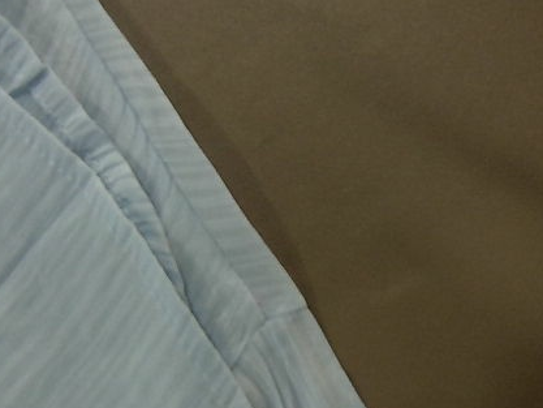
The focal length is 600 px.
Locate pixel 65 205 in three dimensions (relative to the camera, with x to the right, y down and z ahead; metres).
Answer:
(-0.061, 0.000, 0.176)

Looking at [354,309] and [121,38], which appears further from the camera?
[121,38]

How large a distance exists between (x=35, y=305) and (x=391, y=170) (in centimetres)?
11.0

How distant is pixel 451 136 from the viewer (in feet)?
0.507

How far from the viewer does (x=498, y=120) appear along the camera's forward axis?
0.152m

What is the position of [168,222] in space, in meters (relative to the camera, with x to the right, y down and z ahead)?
(-0.029, 0.005, 0.170)

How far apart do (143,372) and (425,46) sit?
0.382 ft

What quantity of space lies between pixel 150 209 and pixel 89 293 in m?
0.031

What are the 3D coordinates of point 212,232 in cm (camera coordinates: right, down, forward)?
(-1.6, 0.8, 16.7)

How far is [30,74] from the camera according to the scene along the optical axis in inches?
7.11

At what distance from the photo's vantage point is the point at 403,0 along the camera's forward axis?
15.9 cm

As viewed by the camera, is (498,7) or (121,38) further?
(121,38)

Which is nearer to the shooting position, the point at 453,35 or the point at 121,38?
the point at 453,35

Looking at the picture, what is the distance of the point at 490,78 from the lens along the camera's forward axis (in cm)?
15.3

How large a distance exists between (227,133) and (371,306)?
0.061 metres

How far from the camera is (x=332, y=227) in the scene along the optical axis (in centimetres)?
16.0

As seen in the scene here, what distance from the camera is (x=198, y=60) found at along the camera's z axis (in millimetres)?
172

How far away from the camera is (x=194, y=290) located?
167mm

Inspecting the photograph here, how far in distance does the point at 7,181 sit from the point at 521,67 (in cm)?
14.8

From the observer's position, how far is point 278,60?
0.545 ft

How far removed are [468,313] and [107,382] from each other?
0.100 metres
